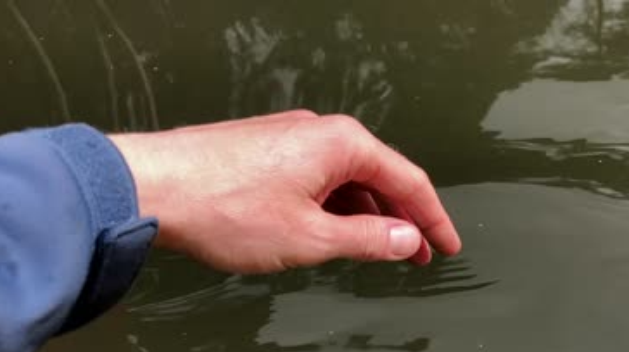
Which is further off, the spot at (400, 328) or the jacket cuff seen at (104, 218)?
The spot at (400, 328)
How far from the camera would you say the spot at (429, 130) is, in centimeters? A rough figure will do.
126 cm
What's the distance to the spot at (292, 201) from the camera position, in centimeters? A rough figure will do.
93 cm
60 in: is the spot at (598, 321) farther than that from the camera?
No
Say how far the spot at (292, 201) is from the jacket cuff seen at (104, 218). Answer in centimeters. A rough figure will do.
12 cm
